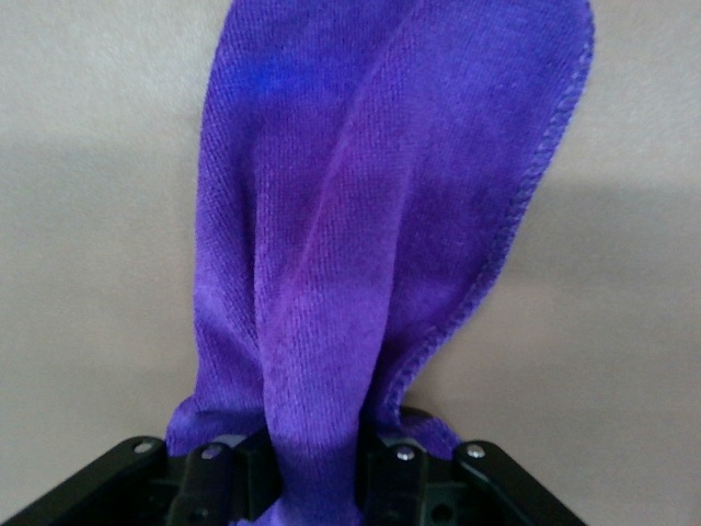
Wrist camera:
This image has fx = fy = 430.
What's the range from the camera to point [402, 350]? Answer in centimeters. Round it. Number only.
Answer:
13
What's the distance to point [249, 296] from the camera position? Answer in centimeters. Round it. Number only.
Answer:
13
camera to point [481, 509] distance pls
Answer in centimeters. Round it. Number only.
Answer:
10
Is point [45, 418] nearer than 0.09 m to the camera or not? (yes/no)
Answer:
no
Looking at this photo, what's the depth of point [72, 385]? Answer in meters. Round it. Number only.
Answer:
0.16
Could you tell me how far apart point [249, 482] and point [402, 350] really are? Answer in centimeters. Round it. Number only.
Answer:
6
